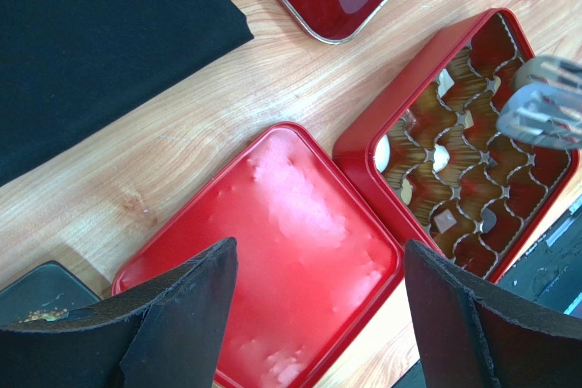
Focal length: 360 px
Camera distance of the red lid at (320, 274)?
about 12.4 in
